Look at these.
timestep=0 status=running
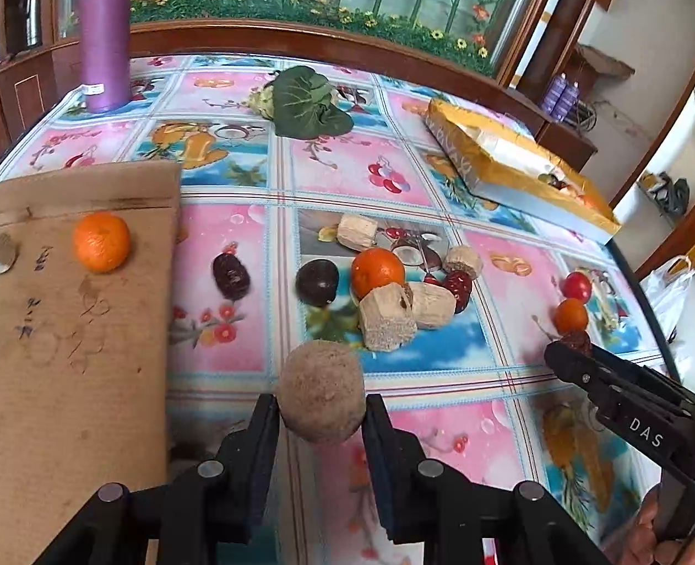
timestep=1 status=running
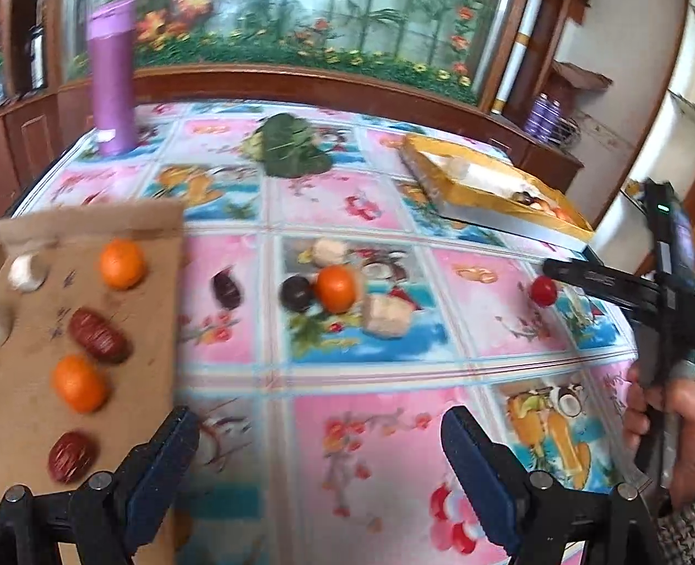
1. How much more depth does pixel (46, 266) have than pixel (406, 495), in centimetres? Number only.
4.2
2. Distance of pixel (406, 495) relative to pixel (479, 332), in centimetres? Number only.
15.3
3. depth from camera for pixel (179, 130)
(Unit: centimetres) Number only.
43.4
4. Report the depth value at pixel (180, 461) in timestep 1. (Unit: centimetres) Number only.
8.3
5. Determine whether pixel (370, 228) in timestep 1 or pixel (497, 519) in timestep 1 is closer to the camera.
pixel (497, 519) in timestep 1
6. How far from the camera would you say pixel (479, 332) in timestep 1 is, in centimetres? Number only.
26.8
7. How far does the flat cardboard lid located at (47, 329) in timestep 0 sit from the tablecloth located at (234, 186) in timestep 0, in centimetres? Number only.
16.8
